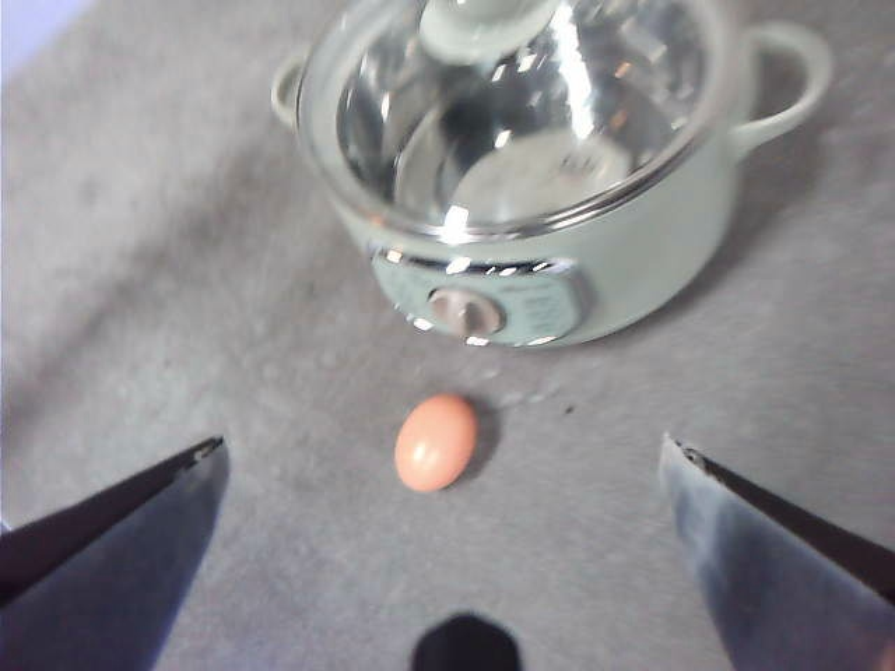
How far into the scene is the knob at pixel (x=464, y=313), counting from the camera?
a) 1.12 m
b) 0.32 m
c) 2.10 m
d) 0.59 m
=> b
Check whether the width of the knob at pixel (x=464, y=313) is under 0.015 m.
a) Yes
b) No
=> b
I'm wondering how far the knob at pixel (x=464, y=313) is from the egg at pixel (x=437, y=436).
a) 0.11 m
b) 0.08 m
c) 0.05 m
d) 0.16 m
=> b
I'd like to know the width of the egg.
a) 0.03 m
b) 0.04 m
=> b
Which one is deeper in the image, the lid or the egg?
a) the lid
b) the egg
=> a
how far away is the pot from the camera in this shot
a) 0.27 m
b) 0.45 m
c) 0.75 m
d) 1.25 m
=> b
